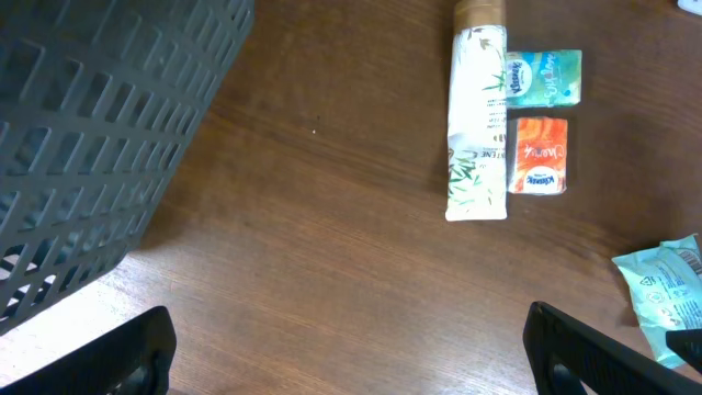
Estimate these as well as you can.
Q: Figure out the three-component gripper-frame offset to the tube.
A: The tube is 4.6in to the right, 0.9in up and 10.7in forward.
Q: Is the dark grey lattice basket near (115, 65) beyond where the jaws end up after a 10in advance along their pointing direction? True or false?
A: False
Q: Align with the dark grey lattice basket: left or right?
A: Looks like left.
Q: In the wrist camera's image, what's the vertical gap between the dark grey lattice basket and the gripper's pointing direction?
A: Jog 2.1in up.
